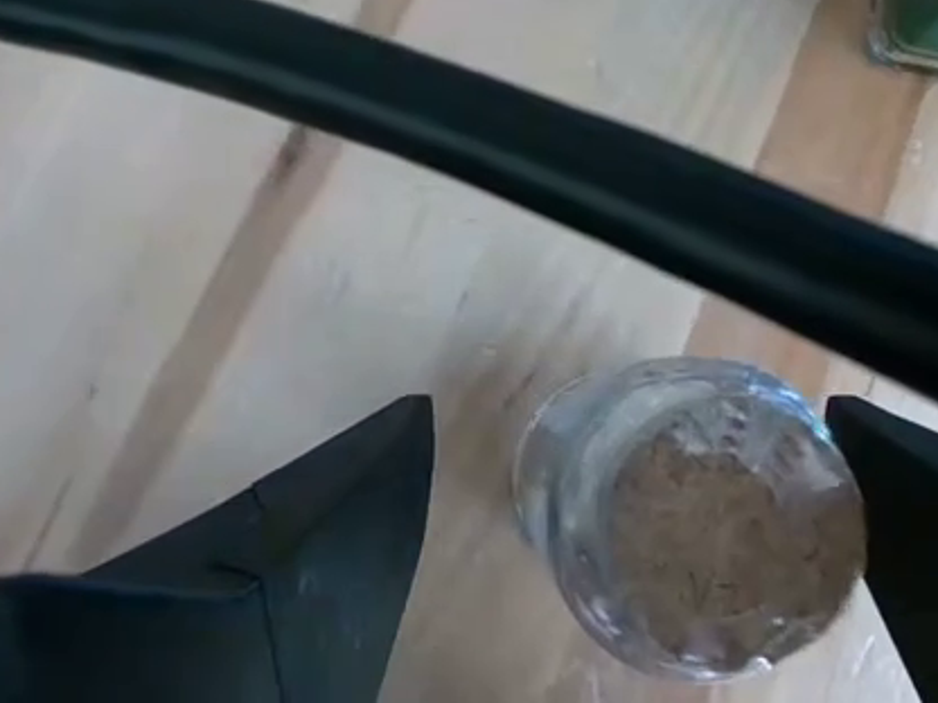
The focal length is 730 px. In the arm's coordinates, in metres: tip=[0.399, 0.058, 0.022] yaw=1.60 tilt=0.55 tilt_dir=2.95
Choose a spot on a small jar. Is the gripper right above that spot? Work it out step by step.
Small jar: pixel (688, 499)
Going straight down, the gripper lands at: (636, 425)
Offset right in the picture ≈ 0.000 m
Offset up in the picture ≈ -0.008 m
Picture right, in the arm's axes = (cos(yaw), sin(yaw)) = (cos(1.60), sin(1.60)) = (-0.029, 1.000)
Picture up, in the arm's axes = (-sin(yaw), cos(yaw)) = (-1.000, -0.029)
Move = offset right × picture right + offset up × picture up = 0.000 × (-0.029, 1.000) + (-0.008) × (-1.000, -0.029) = (0.008, 0.000) m
Target = tip + move = (0.399, 0.058) + (0.008, 0.000) = (0.407, 0.058) m
Distance to move = √(0.008² + 0.000²) = 0.008 m
Lined up (within 0.02 m)? 0.008 < 0.02, so yes
